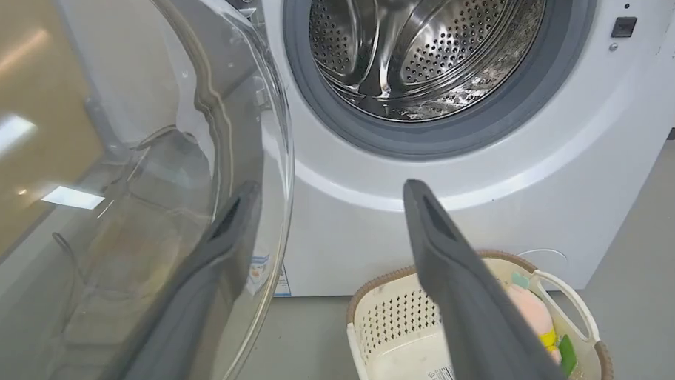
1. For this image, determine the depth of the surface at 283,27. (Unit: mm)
It's roughly 392mm from the lens.
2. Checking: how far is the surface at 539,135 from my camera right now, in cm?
46cm or so.
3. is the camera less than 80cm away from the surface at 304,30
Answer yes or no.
Yes
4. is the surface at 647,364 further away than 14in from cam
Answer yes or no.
Yes
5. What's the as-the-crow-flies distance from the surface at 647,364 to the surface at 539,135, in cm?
42cm or so.
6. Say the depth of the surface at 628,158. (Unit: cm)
That's 46cm.
